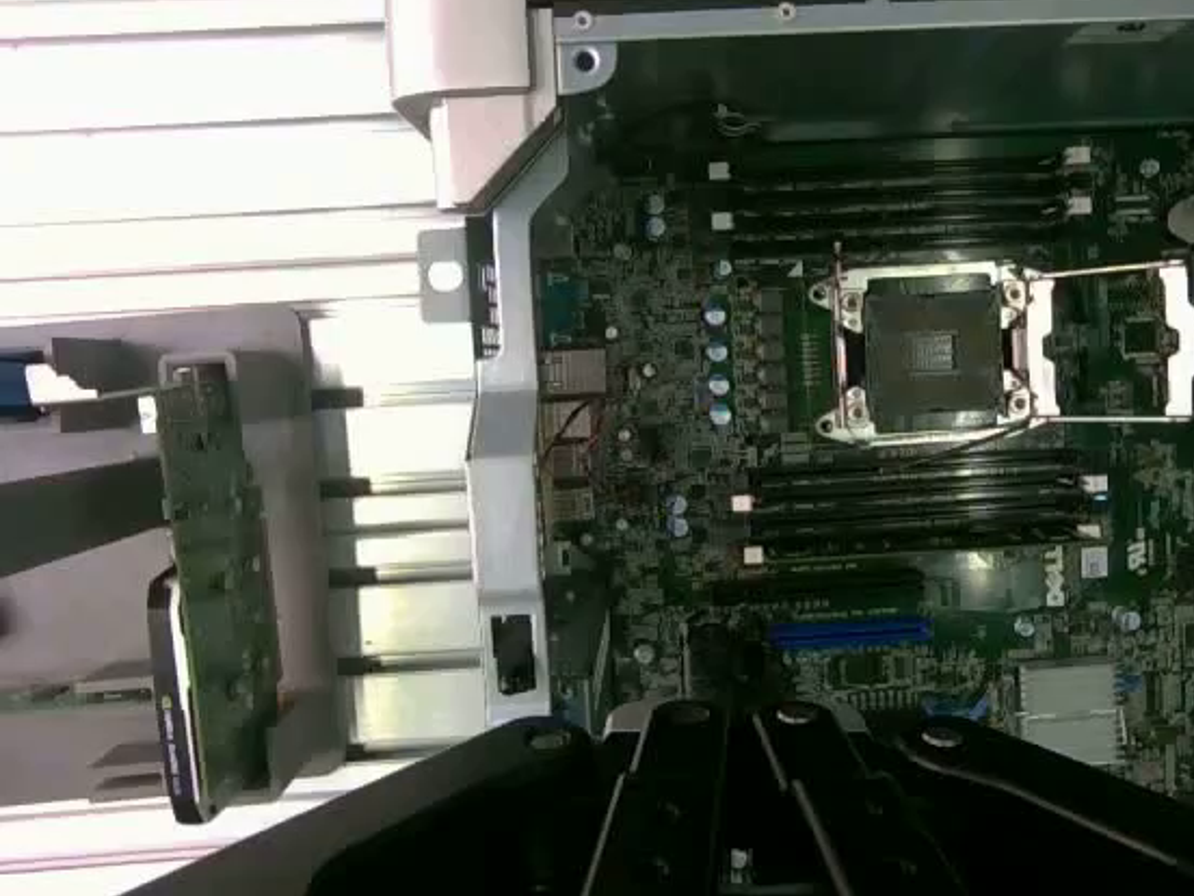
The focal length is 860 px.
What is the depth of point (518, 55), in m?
0.205
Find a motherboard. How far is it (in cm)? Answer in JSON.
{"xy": [909, 403], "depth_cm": 36.1}
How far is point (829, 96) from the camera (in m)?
0.291
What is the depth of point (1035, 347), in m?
0.354
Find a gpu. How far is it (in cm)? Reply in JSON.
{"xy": [215, 576], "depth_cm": 31.0}
